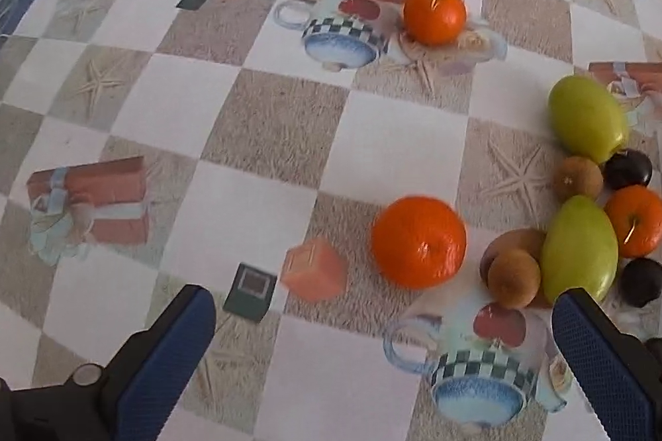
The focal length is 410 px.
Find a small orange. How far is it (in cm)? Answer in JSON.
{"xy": [419, 236], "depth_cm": 15.7}
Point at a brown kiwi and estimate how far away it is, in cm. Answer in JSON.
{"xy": [577, 176], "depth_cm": 18.5}
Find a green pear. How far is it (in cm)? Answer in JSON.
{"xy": [580, 251], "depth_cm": 15.8}
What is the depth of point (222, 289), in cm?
17.3
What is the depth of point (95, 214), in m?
0.182
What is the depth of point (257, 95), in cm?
21.6
